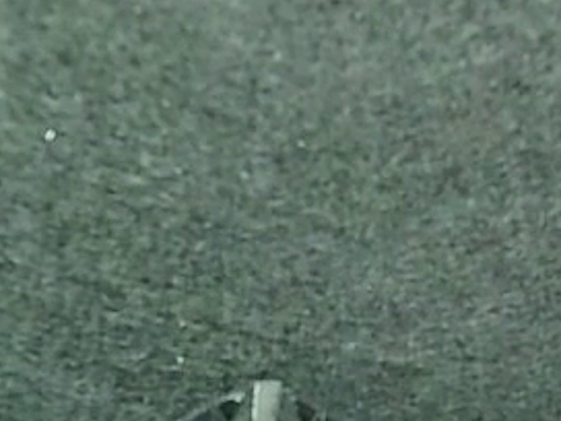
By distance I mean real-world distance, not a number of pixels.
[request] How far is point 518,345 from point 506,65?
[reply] It comes to 4.2 centimeters.
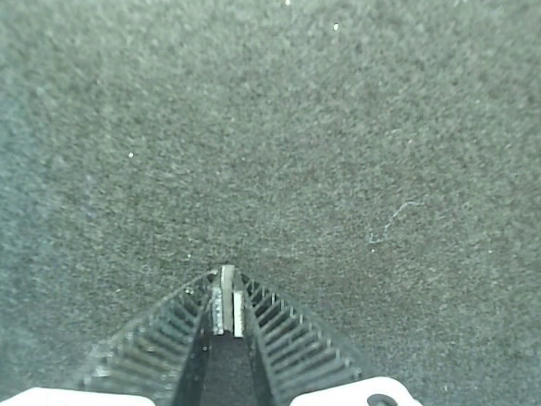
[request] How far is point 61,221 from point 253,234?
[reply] It comes to 6.9 centimeters.
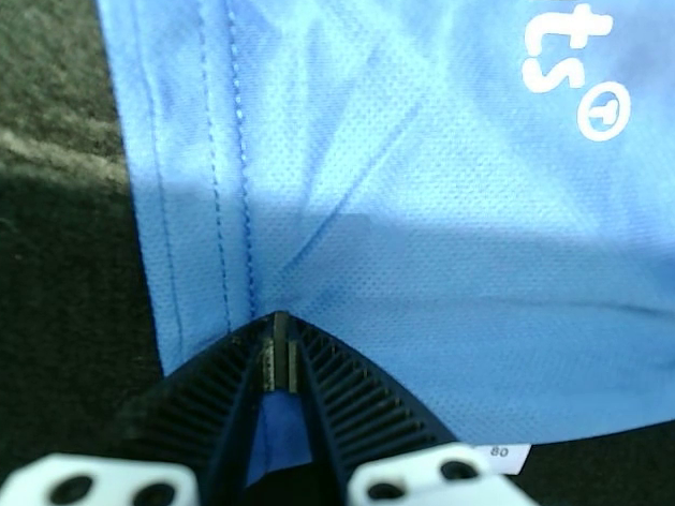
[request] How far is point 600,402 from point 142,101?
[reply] It comes to 15.8 centimeters.
